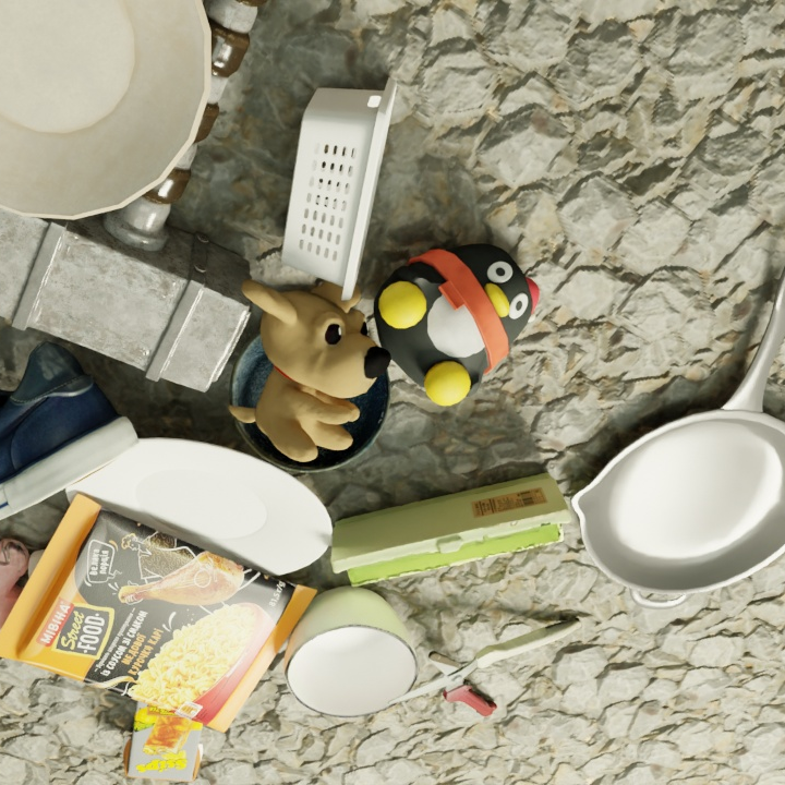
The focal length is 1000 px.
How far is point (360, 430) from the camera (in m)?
0.697
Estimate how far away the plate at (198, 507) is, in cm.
78.1
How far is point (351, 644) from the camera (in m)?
0.845
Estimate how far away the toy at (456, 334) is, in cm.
68.3
